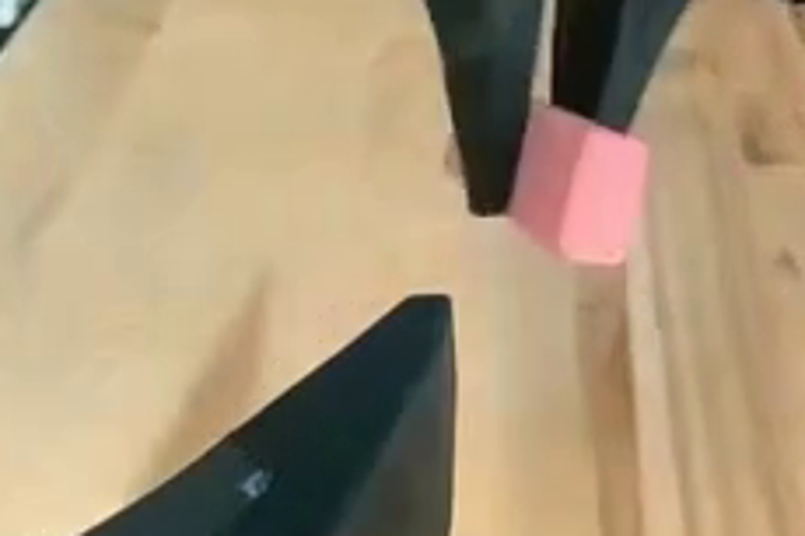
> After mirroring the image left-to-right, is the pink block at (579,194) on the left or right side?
Left.
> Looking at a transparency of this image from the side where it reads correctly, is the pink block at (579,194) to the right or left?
Right.
